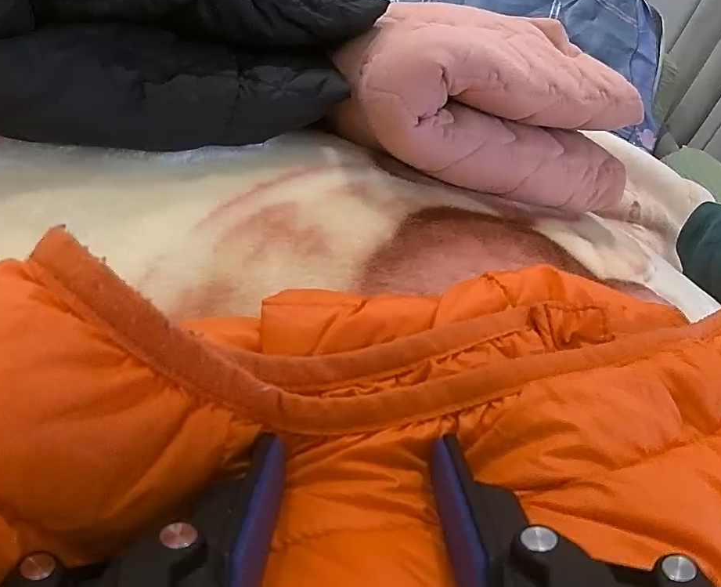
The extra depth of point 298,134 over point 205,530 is 0.173 m.
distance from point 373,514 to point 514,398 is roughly 0.047 m
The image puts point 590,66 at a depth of 0.277 m.
